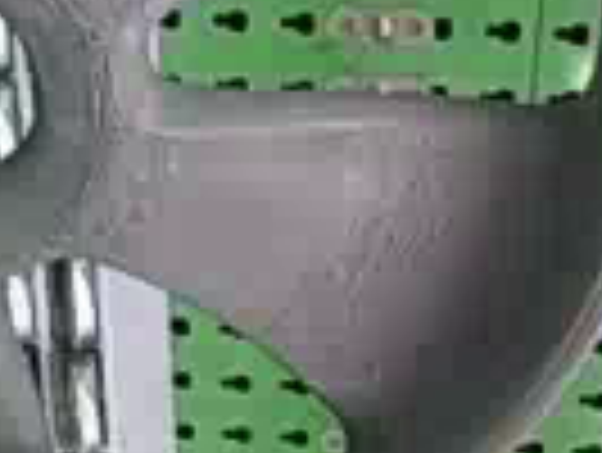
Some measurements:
If you measured straight from pixel (x=65, y=346) to pixel (x=328, y=314) with a ruler, what would you get?

17.1 in

What's the distance to pixel (x=382, y=38) from the camera position?

28.1 in

Not the pixel distance, the real one: how far is pixel (x=409, y=242) from pixel (x=382, y=38)?

19.5 in

does pixel (x=409, y=242) sit closer to the lens than pixel (x=65, y=346) does

yes

Now find how far pixel (x=110, y=382) is from pixel (x=341, y=6).

12.2 in

Looking at this photo, what's the depth of pixel (x=328, y=314)?

9.6 in

What's the camera depth reading for pixel (x=110, y=382)?

25.8 in

Camera distance of pixel (x=341, y=6)?

27.9 in

